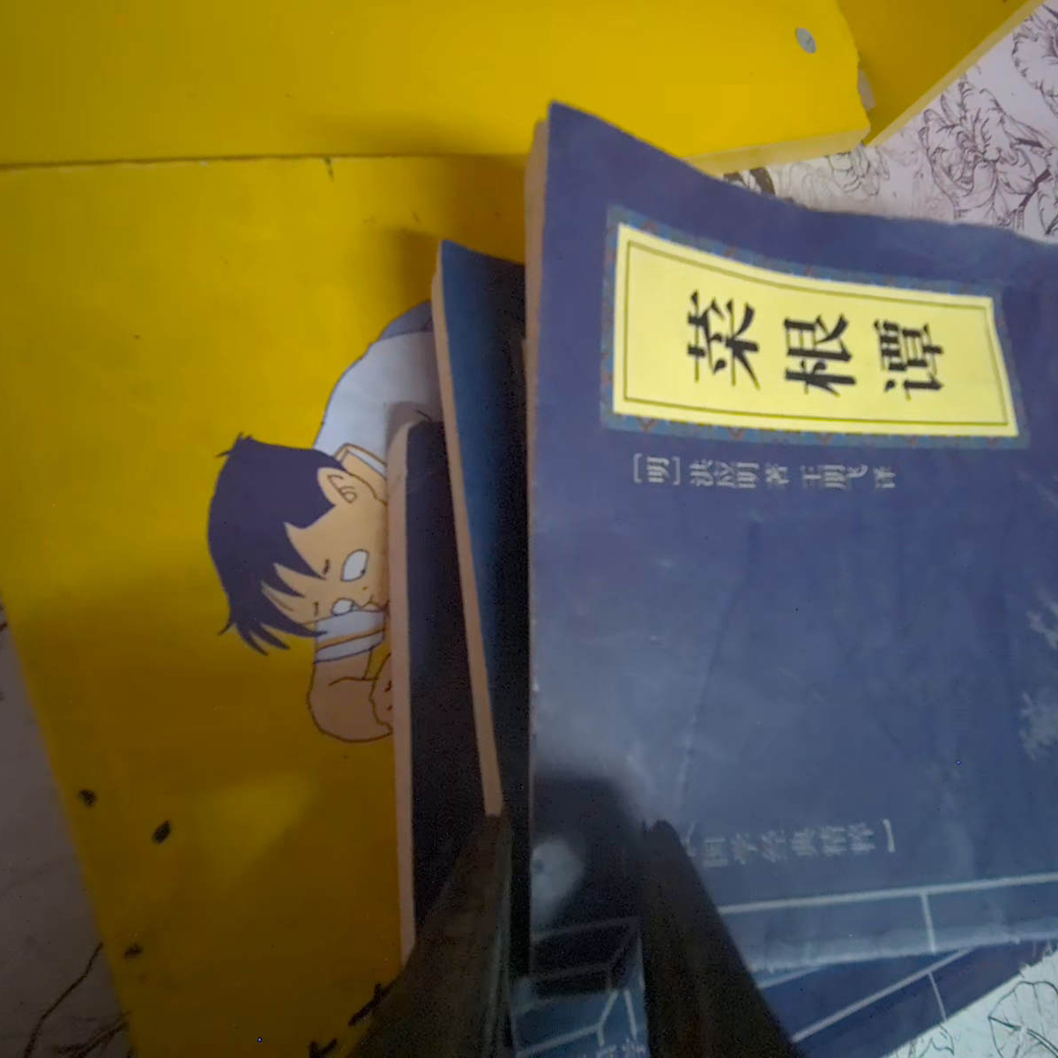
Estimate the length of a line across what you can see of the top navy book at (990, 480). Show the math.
Real size ≈ 13.5 cm
Opposite edges: (989, 229), (994, 941)
Size in the image = √((994 - 989)² + (941 - 229)²) = 712 px
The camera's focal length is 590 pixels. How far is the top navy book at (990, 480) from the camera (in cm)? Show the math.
Distance from the camera = focal length × real size / size in the image = 590 × 13.5 / 712 = 11.2 cm
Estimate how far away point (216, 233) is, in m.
0.109
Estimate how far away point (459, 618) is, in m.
0.111
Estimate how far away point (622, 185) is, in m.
0.104
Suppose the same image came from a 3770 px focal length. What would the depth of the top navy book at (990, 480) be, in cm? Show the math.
Distance from the camera = focal length × real size / size in the image = 3770 × 13.5 / 712 = 71.5 cm
